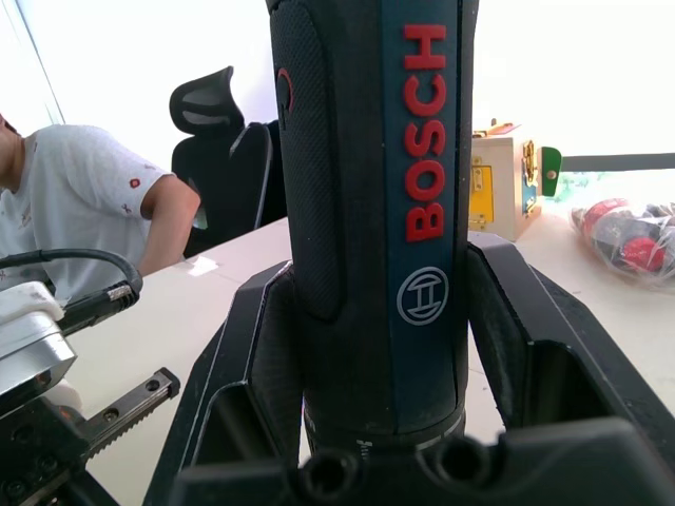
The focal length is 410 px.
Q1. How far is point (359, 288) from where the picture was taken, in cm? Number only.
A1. 7.3

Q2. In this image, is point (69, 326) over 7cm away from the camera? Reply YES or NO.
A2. YES

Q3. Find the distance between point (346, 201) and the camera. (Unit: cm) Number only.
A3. 6.9

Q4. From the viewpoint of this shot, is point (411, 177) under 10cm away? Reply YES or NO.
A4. YES

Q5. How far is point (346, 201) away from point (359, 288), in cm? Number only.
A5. 1.5

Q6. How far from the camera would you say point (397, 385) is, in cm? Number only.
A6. 7.9

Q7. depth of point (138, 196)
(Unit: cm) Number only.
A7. 88.9

